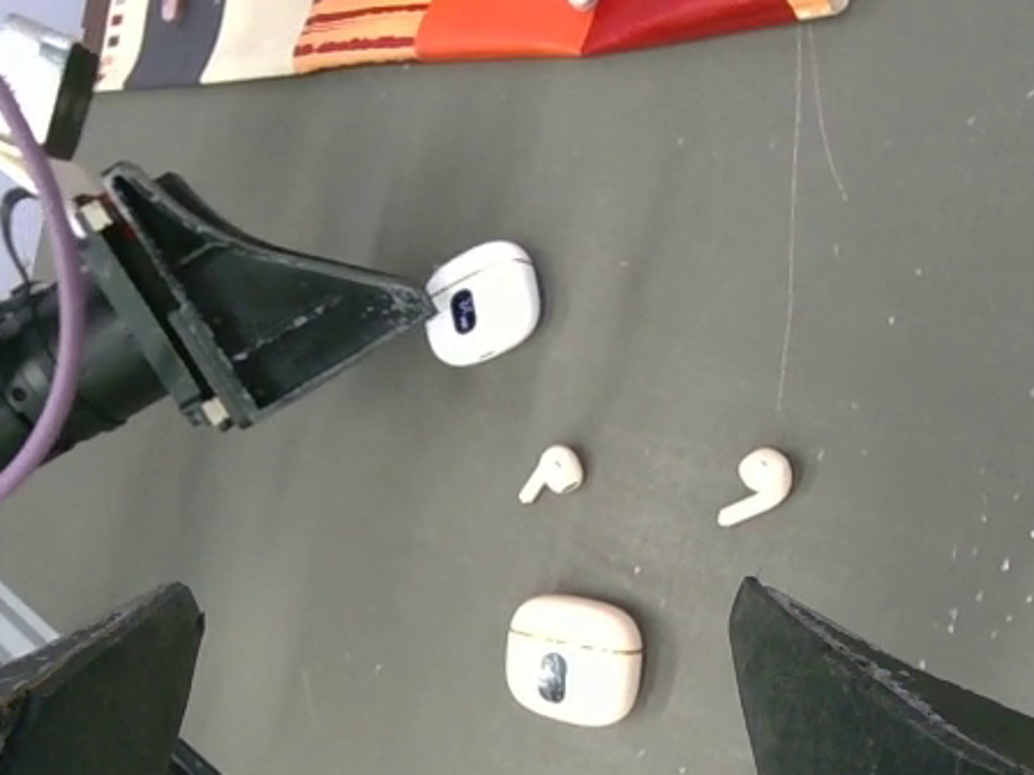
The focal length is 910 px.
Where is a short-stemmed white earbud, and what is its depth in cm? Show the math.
Pixel: (767, 471)
Opposite edges: (720, 523), (787, 456)
Size in the image = √((787 − 720)² + (523 − 456)²) = 95 px
Actual size ≈ 3.3 cm
Depth = focal length × actual size ÷ size in the image = 910 × 3.3 ÷ 95 = 31.6 cm
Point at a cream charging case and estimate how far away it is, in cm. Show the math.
Pixel: (571, 644)
Opposite edges: (509, 649), (641, 671)
Size in the image = √((641 − 509)² + (671 − 649)²) = 134 px
Actual size ≈ 5.1 cm
Depth = focal length × actual size ÷ size in the image = 910 × 5.1 ÷ 134 = 34.6 cm
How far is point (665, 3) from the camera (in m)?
0.33
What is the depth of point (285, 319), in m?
0.34
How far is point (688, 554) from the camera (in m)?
0.33
